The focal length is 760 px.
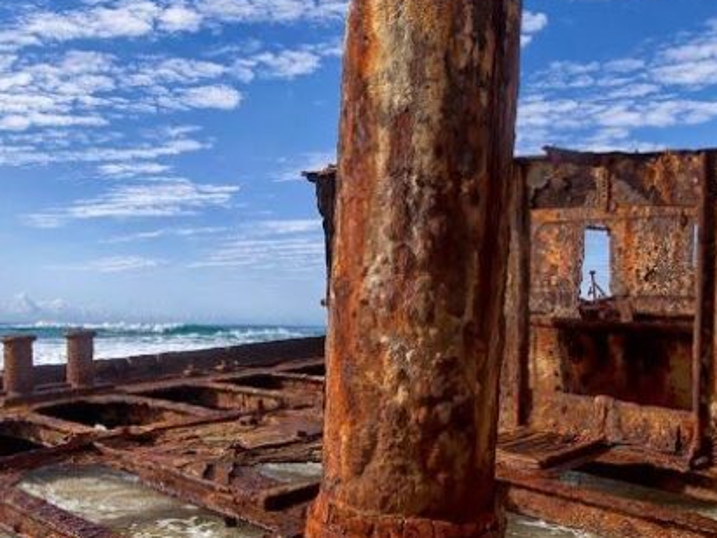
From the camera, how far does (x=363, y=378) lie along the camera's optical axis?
10.3 feet

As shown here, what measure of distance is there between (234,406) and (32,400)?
246cm

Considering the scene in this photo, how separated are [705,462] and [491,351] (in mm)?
3846

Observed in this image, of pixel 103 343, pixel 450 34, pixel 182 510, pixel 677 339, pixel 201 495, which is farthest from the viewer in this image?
pixel 103 343

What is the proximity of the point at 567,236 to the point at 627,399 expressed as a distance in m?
1.89

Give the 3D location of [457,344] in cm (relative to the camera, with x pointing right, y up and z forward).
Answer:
(39, -30, 307)

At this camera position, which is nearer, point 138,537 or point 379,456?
point 379,456

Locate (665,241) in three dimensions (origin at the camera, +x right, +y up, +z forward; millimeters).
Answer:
(2721, 241, 6957)

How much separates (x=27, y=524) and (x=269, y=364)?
880 cm

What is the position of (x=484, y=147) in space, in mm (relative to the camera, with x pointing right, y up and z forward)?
(495, 484, 3078)

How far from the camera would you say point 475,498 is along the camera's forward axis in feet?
10.4

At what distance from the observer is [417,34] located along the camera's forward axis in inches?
120

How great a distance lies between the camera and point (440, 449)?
3080mm

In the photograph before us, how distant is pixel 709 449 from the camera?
6181 mm

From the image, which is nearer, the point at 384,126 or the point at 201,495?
the point at 384,126

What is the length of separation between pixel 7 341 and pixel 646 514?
7.36 m

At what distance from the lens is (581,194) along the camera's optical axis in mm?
7144

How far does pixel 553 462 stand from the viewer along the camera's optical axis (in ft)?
19.6

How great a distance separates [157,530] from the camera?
582 centimetres

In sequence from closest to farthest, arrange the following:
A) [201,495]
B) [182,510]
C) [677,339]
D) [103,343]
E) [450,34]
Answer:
[450,34], [201,495], [182,510], [677,339], [103,343]

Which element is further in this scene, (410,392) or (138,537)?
(138,537)

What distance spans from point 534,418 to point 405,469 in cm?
444

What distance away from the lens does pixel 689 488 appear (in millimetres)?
6169
